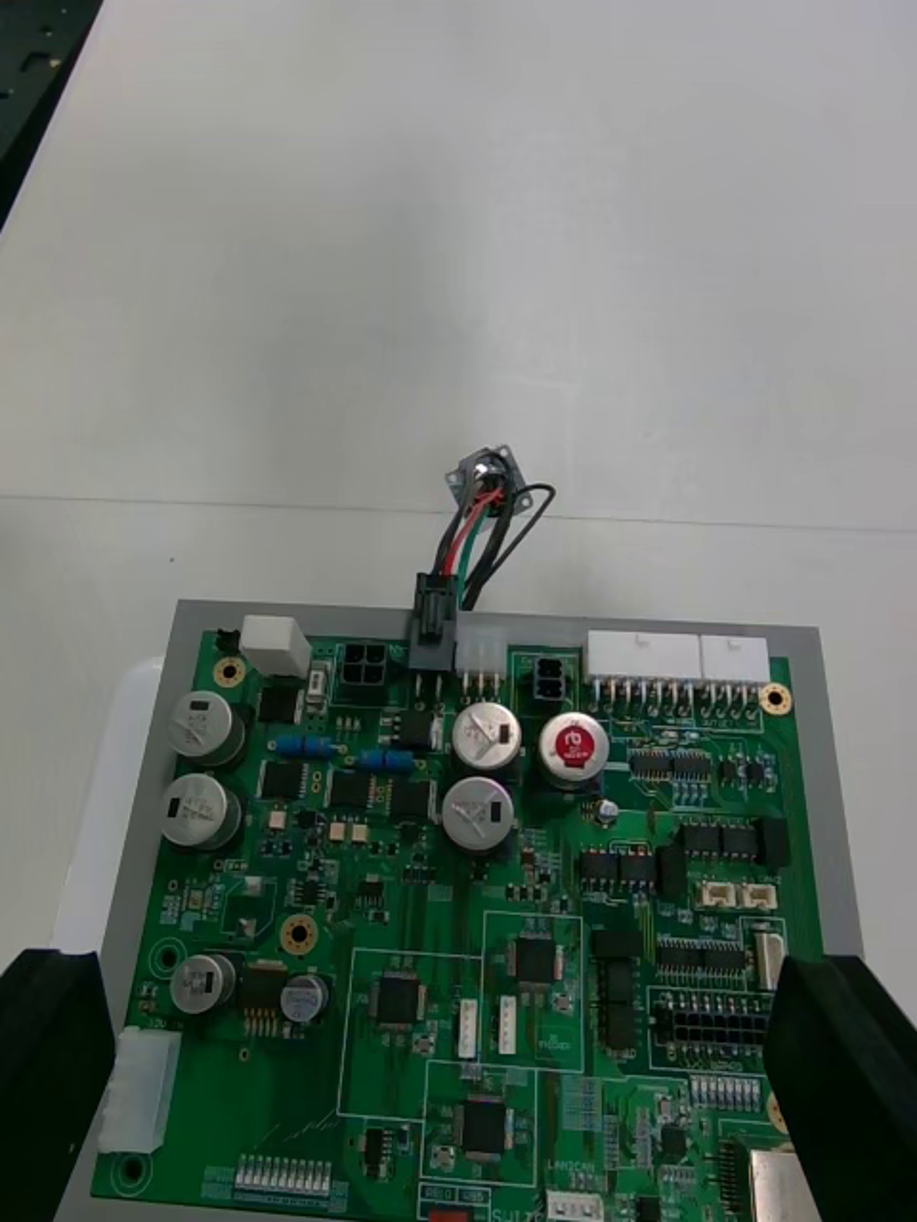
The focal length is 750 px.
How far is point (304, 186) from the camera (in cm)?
52.3
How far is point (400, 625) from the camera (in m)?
0.220
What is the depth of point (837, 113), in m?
0.539
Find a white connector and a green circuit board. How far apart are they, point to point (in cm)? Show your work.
White connector: at (138, 1096), depth ≈ 17.4 cm
Green circuit board: at (610, 999), depth ≈ 18.1 cm
Offset in the image plane ≈ 11.4 cm
Depth offset = 18.1 - 17.4 = 0.7 cm
Total distance = √(offset in the image plane² + depth offset²) = √(11.4² + 0.7²) = 11.4 cm
